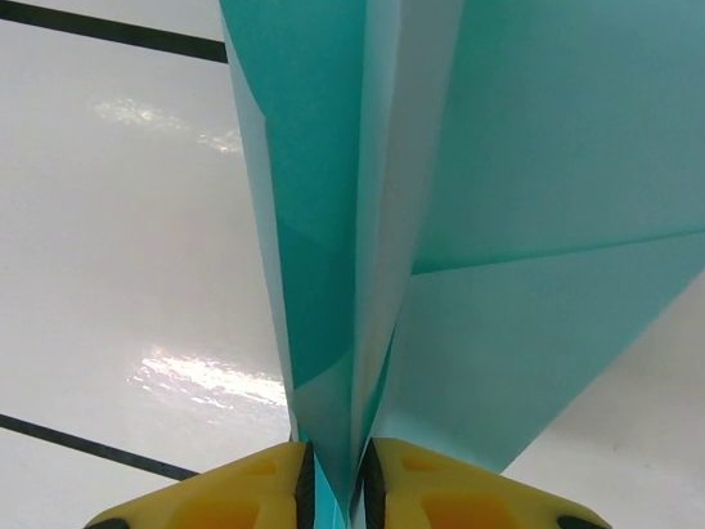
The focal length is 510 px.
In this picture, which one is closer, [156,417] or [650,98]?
[650,98]

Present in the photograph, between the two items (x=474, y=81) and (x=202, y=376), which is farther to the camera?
(x=202, y=376)

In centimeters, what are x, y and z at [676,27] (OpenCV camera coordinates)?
(5.7, -4.1, 9.2)

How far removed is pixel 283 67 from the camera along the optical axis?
0.096 meters

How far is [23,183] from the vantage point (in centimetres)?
11.4

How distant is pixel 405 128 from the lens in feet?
0.317

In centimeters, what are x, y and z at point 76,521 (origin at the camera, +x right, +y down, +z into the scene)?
(-7.5, 7.0, 13.2)

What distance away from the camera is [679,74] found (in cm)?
9.4

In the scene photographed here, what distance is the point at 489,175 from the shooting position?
0.326 ft

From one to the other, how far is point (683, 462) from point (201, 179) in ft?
0.393

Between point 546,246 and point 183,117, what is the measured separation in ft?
0.259

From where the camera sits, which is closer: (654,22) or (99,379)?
(654,22)

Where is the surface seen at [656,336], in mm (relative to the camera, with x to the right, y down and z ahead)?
(62, 15, 105)

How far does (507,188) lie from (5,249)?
115 millimetres

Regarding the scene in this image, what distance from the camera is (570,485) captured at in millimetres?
114

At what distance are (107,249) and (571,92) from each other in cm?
10.3

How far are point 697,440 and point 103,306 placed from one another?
0.443 ft

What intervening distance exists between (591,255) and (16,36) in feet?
0.423

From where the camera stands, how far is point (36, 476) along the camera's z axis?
0.428ft

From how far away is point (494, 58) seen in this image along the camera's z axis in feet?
0.313

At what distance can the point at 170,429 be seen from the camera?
12.3 cm
